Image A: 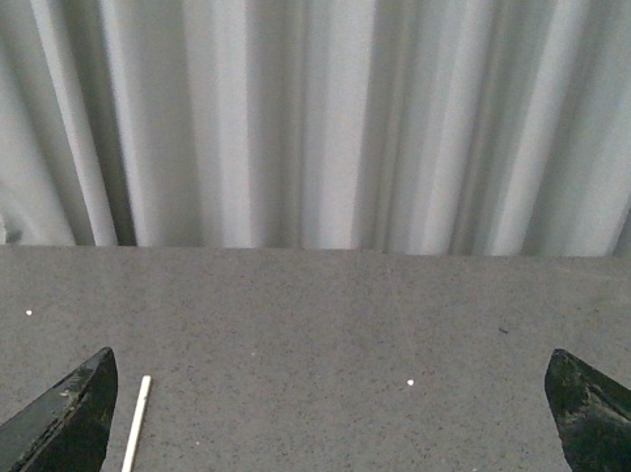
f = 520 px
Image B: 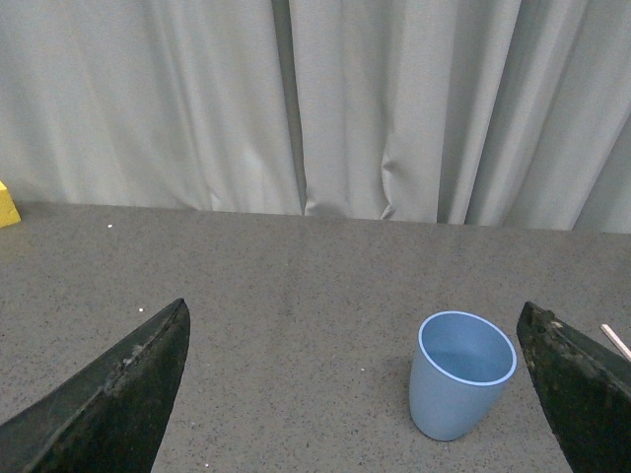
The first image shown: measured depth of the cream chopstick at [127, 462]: 392 mm.
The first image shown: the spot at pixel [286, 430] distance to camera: 435 mm.
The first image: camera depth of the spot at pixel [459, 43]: 580 mm.
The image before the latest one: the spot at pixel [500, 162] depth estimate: 676 mm.
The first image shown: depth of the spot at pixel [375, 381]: 491 mm.
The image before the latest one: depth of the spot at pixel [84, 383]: 81 mm.
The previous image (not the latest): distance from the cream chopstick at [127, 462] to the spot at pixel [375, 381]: 228 mm.
